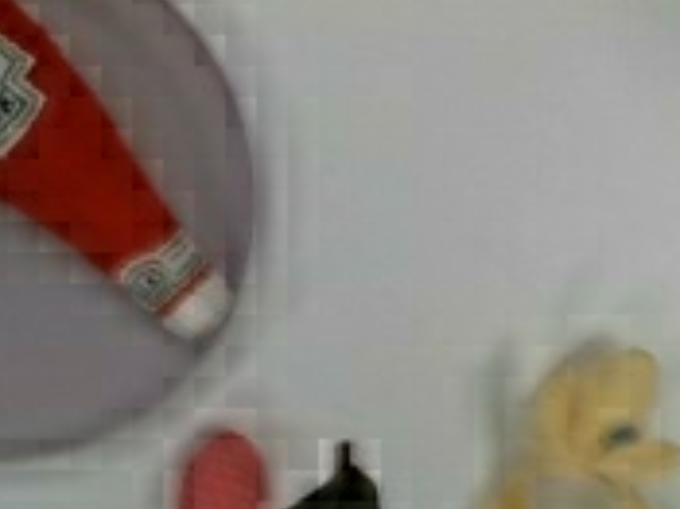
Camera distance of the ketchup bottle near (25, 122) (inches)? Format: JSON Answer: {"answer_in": 20.6}
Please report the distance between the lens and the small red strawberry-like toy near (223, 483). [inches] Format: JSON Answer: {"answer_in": 21.8}
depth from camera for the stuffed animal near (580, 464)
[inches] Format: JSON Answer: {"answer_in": 22.4}
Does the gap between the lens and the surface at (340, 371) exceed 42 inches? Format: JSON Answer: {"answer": false}
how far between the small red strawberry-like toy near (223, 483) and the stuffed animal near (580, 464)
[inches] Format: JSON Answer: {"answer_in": 6.7}
